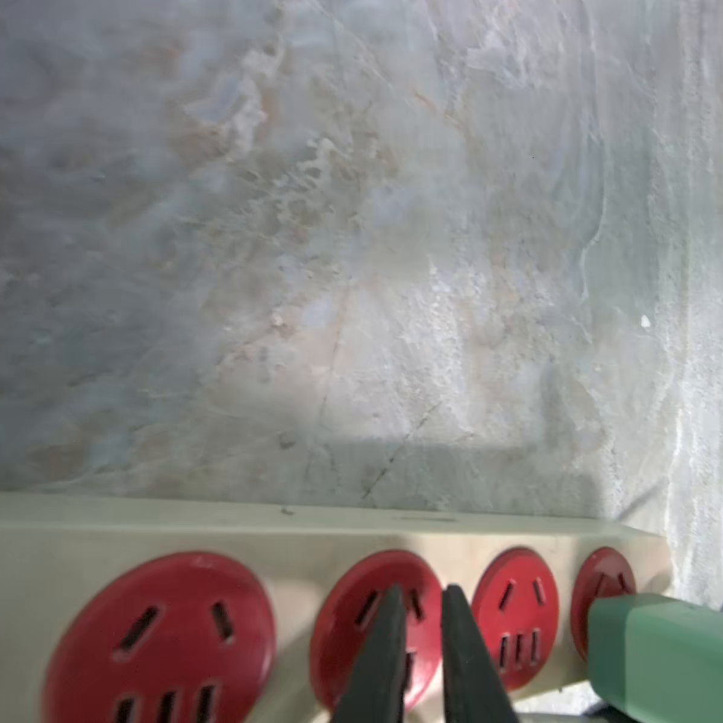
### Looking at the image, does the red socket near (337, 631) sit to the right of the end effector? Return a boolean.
false

